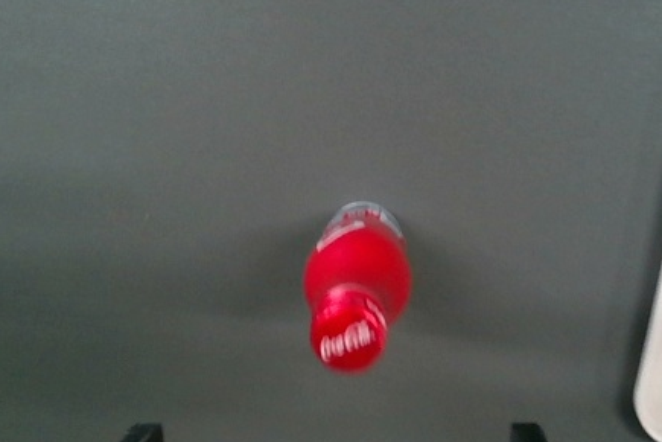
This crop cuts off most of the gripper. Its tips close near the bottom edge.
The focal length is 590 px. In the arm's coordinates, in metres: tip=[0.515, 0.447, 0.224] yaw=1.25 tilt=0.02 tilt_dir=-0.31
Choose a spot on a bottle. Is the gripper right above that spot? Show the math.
Bottle: at (358, 273)
Where the gripper would land: (342, 345)
Gap right in the picture ≈ 0.005 m
Gap up in the picture ≈ 0.020 m
Picture right, in the arm's axes = (cos(yaw), sin(yaw)) = (cos(1.25), sin(1.25)) = (0.315, 0.949)
Picture up, in the arm's axes = (-sin(yaw), cos(yaw)) = (-0.949, 0.315)
Move = gap right × picture right + gap up × picture up = 0.005 × (0.315, 0.949) + 0.020 × (-0.949, 0.315) = (-0.017, 0.011) m
Target = tip + move = (0.515, 0.447) + (-0.017, 0.011) = (0.498, 0.458) m
Distance to move = √((-0.017)² + 0.011²) = 0.02025 m
Lined up (within 0.02 m)? 0.02025 ≥ 0.02, so no
